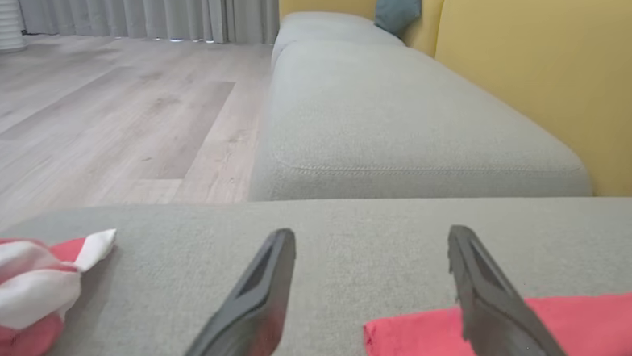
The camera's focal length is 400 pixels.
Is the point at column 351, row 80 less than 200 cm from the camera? Yes
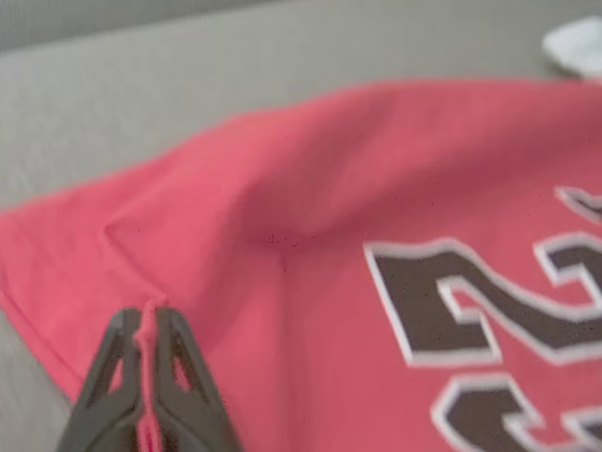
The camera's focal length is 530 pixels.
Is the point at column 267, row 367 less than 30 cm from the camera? Yes
